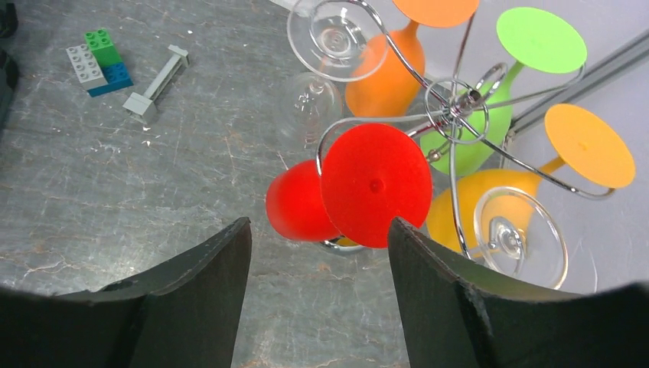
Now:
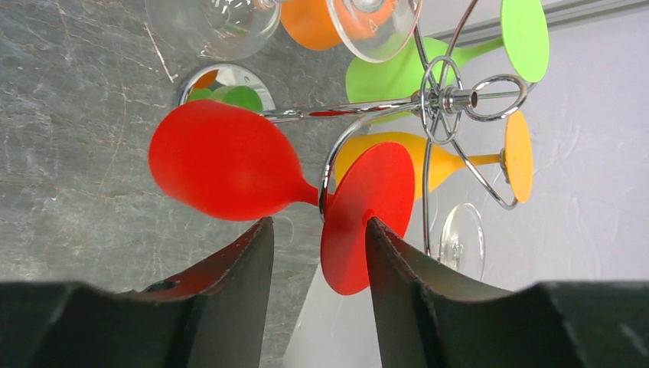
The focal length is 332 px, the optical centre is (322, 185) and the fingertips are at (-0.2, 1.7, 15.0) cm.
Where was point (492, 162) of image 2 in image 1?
[562, 165]
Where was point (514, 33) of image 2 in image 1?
[521, 38]
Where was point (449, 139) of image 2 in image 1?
[478, 139]
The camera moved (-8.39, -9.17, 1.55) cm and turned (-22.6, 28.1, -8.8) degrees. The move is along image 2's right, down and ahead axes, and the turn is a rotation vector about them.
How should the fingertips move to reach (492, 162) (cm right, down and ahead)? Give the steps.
Same point in image 1: (562, 165)
Lens distortion: small
Without the rotation = (562, 165) rotated by (22.6, -28.1, 8.8) degrees = (385, 62)
Disparity in x = 385 − 492 = -107 px
Pixels from centre = 385 − 322 = 63 px
Depth = (focal length × move right − pixels from centre × move ahead) / disparity = (332 × (-8.39) − 63 × 1.55) / (-107) = (-2785.48 − 97.65) / (-107) = -2883.13 / (-107) = 26.9 cm
Right of the camera = (x − centre x) × depth / focal length = (492 − 322) × 26.9 / 332 = 13.8 cm
Down from the camera = (y − centre y) × depth / focal length = (162 − 185) × 26.9 / 332 = -1.9 cm
Offset = (right, down, depth) − fingertips = (13.8, -1.9, 26.9) − (-0.2, 1.7, 15.0) = (14.0, -3.6, 11.9) cm
Between the fingers? no
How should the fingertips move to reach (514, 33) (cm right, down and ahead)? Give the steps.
Same point in image 1: (521, 38)
Lens distortion: small
Without the rotation = (521, 38) rotated by (22.6, -28.1, 8.8) degrees = (392, -86)
Disparity in x = 392 − 514 = -122 px
Pixels from centre = 392 − 322 = 70 px
Depth = (focal length × move right − pixels from centre × move ahead) / disparity = (332 × (-8.39) − 70 × 1.55) / (-122) = (-2785.48 − 108.5) / (-122) = -2893.98 / (-122) = 23.7 cm
Right of the camera ≈ 13.8 cm
Down from the camera ≈ -11.0 cm
Offset = (right, down, depth) − fingertips = (13.8, -11.0, 23.7) − (-0.2, 1.7, 15.0) = (14.0, -12.7, 8.7) cm
Between the fingers? no
